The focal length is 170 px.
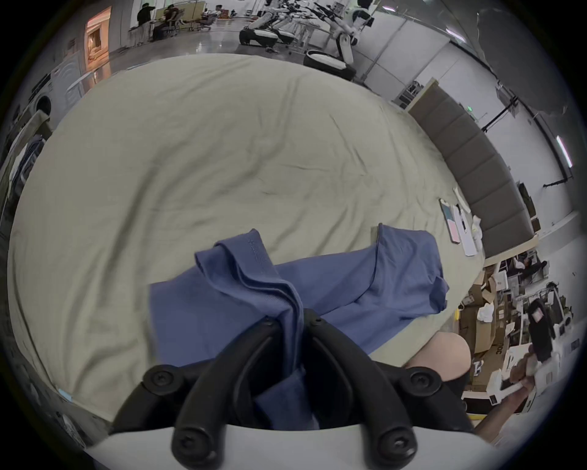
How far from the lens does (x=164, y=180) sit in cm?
16.6

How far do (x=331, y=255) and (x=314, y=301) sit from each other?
0.219 feet

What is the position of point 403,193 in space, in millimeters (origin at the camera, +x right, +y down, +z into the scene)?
(276, -106, 375)

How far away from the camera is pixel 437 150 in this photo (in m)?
0.764

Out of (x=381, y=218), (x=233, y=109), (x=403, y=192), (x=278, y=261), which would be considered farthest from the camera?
(x=403, y=192)

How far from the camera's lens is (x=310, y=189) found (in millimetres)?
249

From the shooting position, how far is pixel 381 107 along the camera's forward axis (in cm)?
56.7

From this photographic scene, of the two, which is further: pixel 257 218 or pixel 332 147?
pixel 332 147

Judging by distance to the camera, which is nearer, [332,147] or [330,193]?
[330,193]

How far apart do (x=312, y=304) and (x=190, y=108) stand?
1.146ft

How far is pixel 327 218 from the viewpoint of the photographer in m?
0.246

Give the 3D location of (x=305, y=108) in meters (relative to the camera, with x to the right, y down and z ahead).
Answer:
(0.027, -0.284, 0.319)

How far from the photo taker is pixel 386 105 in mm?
625

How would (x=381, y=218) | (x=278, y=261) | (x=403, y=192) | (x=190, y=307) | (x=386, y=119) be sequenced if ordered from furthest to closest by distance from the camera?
(x=386, y=119), (x=403, y=192), (x=381, y=218), (x=278, y=261), (x=190, y=307)

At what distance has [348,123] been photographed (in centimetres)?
36.9

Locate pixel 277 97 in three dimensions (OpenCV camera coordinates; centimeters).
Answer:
(-3.6, -29.8, 29.5)

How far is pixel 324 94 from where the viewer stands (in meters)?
0.382

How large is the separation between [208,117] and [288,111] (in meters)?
0.159

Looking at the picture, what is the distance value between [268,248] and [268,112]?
0.836 feet

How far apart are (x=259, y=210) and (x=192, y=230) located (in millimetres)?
82

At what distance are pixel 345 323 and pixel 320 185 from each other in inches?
7.85

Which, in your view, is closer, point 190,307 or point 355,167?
point 190,307

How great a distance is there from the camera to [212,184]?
19.1 cm
